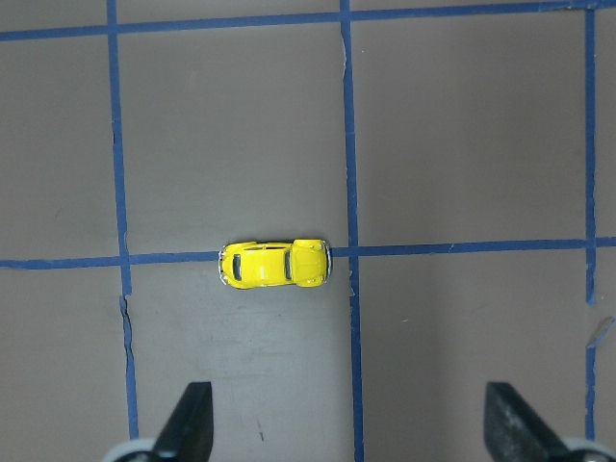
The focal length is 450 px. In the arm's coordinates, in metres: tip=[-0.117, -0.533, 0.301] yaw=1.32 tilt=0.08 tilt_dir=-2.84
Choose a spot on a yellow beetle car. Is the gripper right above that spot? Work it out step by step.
Yellow beetle car: pixel (248, 265)
Where the gripper would land: (334, 275)
Error right in the picture ~ -0.084 m
Error up in the picture ~ 0.015 m
Picture right, in the arm's axes = (cos(yaw), sin(yaw)) = (cos(1.32), sin(1.32)) = (0.248, 0.969)
Picture up, in the arm's axes = (-sin(yaw), cos(yaw)) = (-0.969, 0.248)
Move = error right * picture right + error up * picture up = -0.084 * (0.248, 0.969) + 0.015 * (-0.969, 0.248) = (-0.035, -0.078) m
Goal = tip + move = (-0.117, -0.533) + (-0.035, -0.078) = (-0.152, -0.611) m
Distance to move = sqrt((-0.035)**2 + (-0.078)**2) = 0.085 m
Lined up (within 0.02 m)? 0.085 >= 0.02, so no
